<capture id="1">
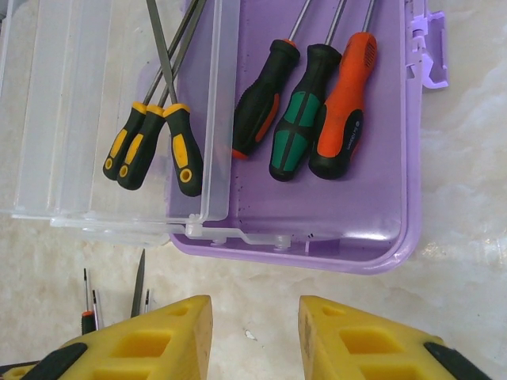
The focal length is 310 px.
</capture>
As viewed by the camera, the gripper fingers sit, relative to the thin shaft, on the left.
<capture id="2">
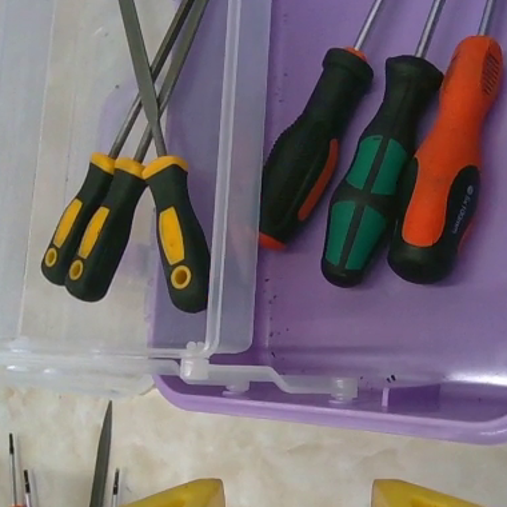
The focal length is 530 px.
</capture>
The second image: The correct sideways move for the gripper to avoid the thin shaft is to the left.
